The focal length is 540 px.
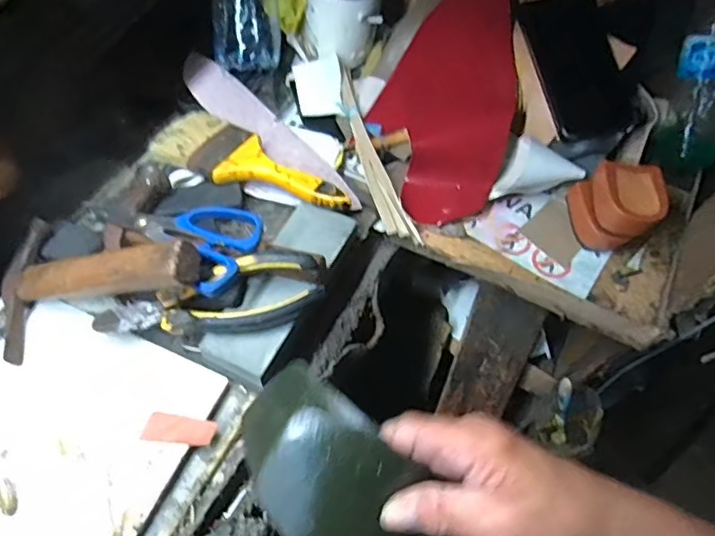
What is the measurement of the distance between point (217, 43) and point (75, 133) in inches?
7.43

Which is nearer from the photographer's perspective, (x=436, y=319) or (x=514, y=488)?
(x=514, y=488)

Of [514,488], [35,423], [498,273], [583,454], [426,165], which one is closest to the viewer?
[514,488]

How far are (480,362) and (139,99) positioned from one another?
21.50 inches

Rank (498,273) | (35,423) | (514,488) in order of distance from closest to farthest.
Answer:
(514,488), (35,423), (498,273)

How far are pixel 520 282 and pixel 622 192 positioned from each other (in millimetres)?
121

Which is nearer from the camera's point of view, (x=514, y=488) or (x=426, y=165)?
(x=514, y=488)

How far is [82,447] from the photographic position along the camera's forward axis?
1.287ft

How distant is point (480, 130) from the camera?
22.80 inches

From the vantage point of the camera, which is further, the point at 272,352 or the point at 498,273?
the point at 498,273

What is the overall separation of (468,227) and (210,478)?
350 millimetres

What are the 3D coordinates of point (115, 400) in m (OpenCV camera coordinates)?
(-0.197, 0.107, 0.417)

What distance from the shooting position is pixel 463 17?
0.59 m

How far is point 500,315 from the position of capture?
70.9 centimetres

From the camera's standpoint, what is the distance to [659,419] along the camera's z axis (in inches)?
44.90

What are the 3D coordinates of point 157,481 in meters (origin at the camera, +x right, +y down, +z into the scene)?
(-0.150, 0.159, 0.385)

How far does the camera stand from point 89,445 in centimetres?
39.5

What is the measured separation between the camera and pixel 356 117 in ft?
1.98

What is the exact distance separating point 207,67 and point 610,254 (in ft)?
1.59

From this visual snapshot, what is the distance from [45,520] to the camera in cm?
36.2

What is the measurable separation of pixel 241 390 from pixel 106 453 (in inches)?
4.42

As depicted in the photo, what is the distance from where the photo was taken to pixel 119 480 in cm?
38.1

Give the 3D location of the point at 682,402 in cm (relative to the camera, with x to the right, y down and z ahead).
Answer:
(65.2, 27.5, 115.1)
